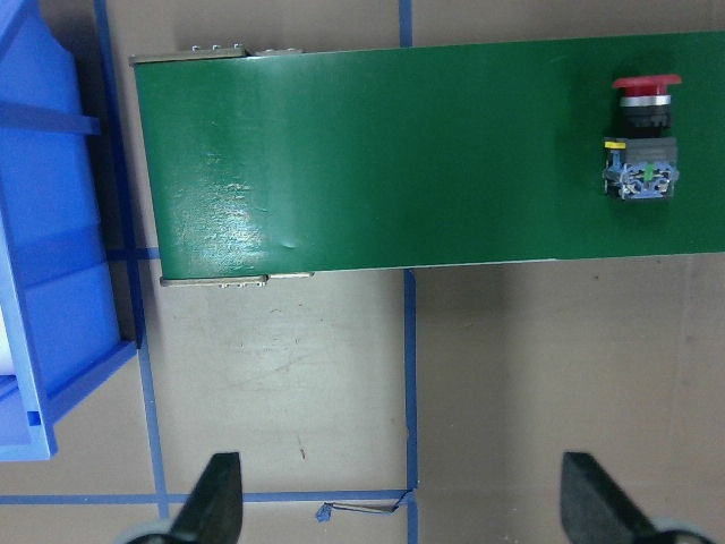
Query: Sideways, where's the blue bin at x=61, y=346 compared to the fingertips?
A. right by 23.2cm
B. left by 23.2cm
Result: B
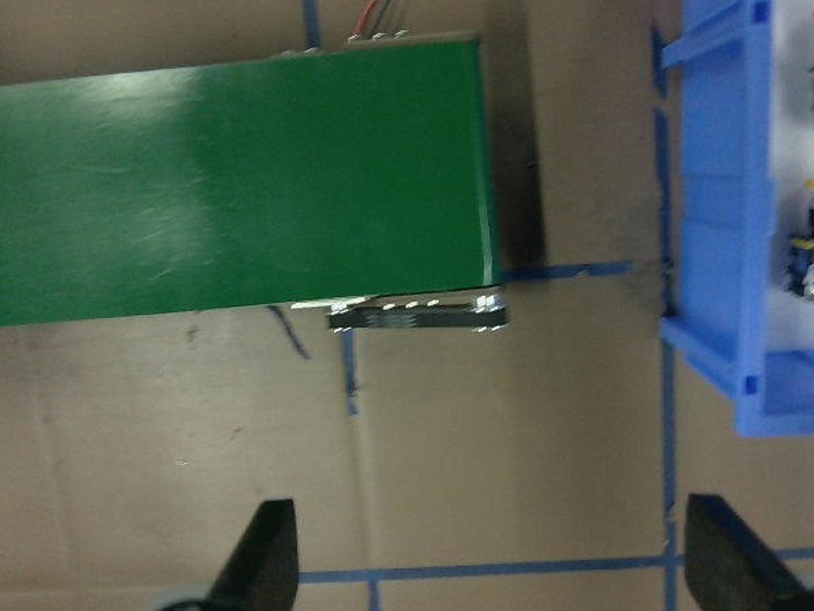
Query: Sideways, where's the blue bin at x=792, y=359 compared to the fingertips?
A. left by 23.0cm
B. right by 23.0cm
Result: B
